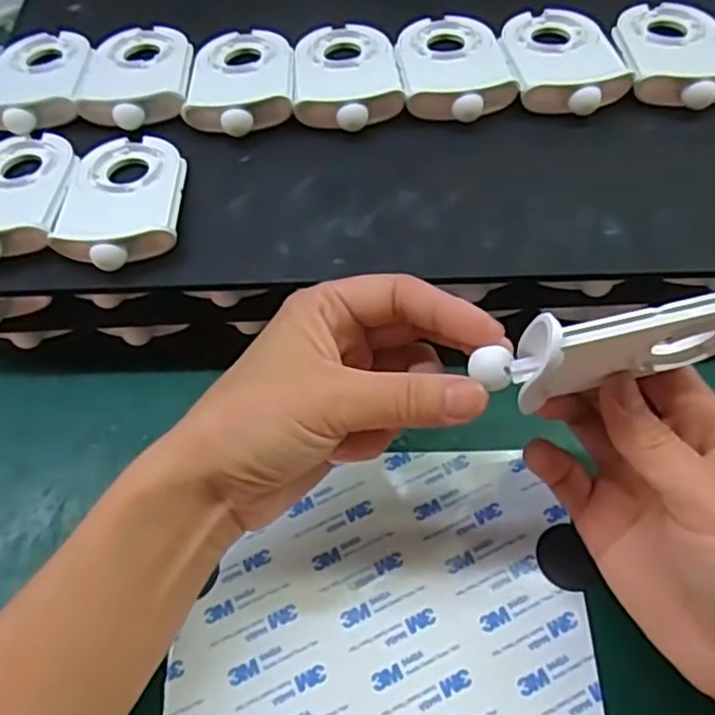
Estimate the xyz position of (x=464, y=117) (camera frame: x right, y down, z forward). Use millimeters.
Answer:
(56, -126, 356)

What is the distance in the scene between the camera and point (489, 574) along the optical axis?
11.78 inches

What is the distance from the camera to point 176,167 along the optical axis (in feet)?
1.161

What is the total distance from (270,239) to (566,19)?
0.225 m

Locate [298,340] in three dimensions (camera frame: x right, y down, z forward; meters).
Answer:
(-0.022, -0.006, 0.254)

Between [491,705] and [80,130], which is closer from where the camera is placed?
[491,705]

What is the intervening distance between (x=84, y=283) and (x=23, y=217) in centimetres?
4.7

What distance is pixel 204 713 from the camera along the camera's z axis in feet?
0.902

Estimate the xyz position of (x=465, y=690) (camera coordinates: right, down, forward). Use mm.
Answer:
(44, 134, 275)

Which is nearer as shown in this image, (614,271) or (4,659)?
(4,659)

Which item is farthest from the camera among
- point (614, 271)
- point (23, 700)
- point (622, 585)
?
point (614, 271)

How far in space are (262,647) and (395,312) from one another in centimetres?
15.2

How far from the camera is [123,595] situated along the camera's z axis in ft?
0.786

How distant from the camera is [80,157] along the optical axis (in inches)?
14.32

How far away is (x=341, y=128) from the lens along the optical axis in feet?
1.180

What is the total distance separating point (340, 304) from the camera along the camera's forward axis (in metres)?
0.261

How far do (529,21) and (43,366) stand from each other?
1.108 feet

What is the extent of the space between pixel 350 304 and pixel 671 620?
16.5 centimetres

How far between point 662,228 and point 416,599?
0.675ft

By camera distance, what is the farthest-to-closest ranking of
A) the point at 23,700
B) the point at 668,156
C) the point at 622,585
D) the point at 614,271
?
the point at 668,156, the point at 614,271, the point at 622,585, the point at 23,700

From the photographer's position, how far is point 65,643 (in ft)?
0.766

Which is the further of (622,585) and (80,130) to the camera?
(80,130)

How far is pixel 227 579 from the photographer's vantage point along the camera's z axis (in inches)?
11.96
